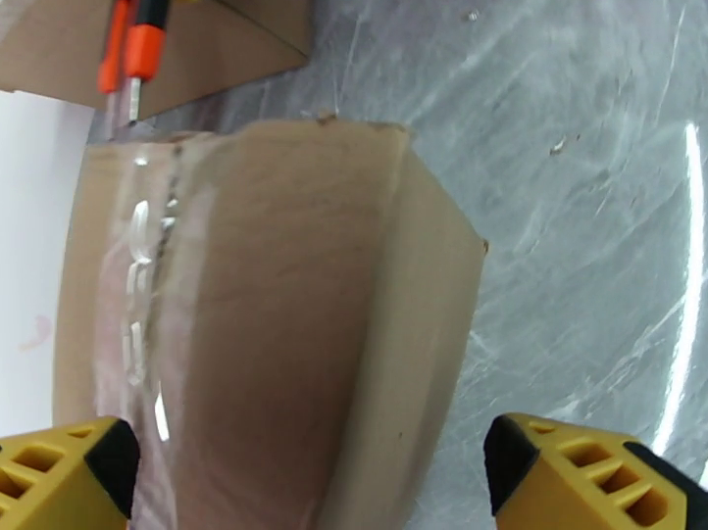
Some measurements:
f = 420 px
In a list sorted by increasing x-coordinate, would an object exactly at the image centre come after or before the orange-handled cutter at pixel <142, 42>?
after

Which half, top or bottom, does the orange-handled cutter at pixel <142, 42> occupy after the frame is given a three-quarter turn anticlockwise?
top

